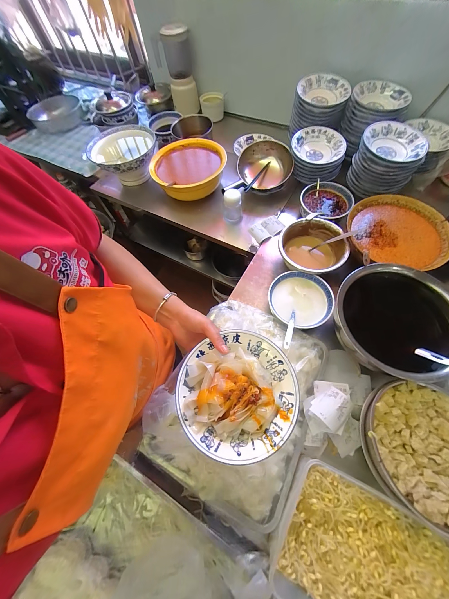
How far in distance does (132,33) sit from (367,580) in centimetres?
214.8

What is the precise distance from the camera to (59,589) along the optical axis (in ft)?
1.40

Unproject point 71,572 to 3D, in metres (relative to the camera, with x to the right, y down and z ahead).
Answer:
(-0.308, 0.546, 0.440)

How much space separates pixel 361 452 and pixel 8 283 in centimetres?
73.0

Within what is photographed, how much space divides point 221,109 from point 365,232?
103.9 cm

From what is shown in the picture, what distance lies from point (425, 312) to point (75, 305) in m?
0.74

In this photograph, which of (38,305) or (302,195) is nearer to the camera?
(38,305)

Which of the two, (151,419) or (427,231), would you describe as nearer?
(151,419)

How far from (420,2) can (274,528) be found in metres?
1.48

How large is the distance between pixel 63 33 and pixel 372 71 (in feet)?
5.52

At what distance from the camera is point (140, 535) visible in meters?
0.49

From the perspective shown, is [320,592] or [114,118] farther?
[114,118]

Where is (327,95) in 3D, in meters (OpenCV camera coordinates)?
(0.397, -0.789, 0.848)

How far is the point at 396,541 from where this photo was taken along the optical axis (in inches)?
15.71

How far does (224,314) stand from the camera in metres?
0.62

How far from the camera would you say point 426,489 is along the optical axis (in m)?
0.41

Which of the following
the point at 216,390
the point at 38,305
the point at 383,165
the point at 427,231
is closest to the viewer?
the point at 38,305

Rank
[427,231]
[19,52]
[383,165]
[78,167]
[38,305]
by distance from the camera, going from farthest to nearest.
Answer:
[19,52]
[78,167]
[383,165]
[427,231]
[38,305]

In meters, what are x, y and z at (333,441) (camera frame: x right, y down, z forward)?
(0.260, 0.339, 0.526)

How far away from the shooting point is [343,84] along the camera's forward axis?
855 mm

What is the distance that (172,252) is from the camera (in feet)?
4.01

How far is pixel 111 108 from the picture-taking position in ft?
3.37

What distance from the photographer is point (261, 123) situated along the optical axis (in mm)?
1127
